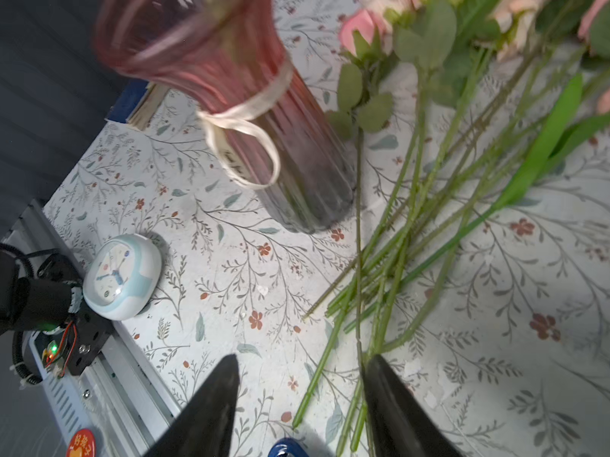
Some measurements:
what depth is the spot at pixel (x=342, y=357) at I'd estimate 24.0 cm.
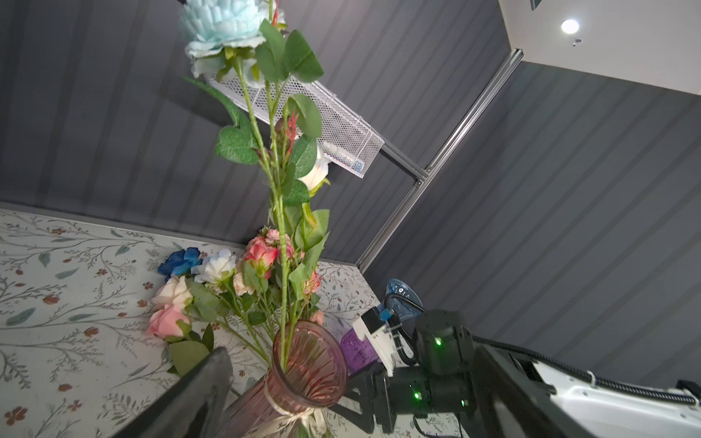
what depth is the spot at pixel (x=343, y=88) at I'd estimate 63.1 cm.
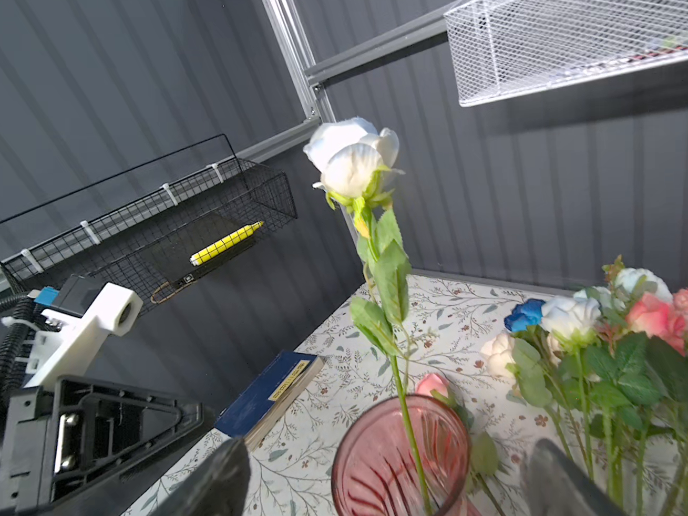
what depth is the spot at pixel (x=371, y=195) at I'd estimate 27.7 cm.
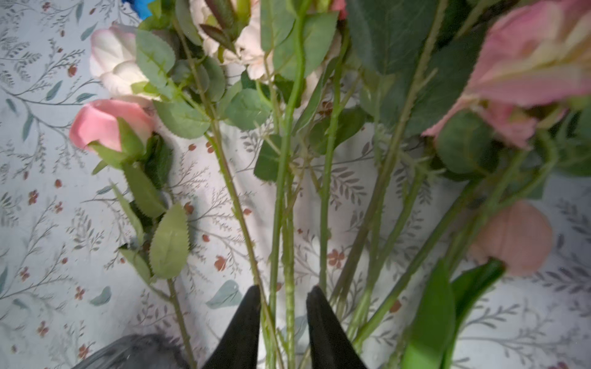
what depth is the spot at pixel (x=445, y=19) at I'd estimate 10.7 cm.
